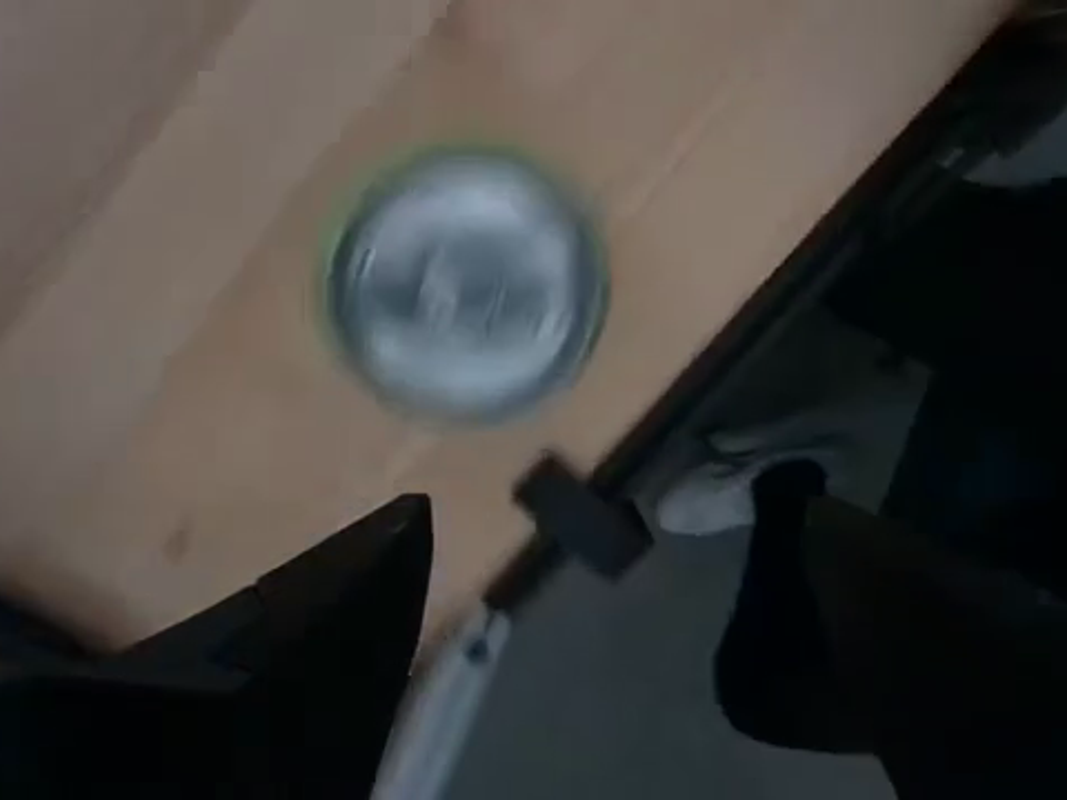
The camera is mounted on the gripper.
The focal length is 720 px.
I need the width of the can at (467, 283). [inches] Just about 4 in.
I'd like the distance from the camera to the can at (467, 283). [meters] Looks like 0.27 m.
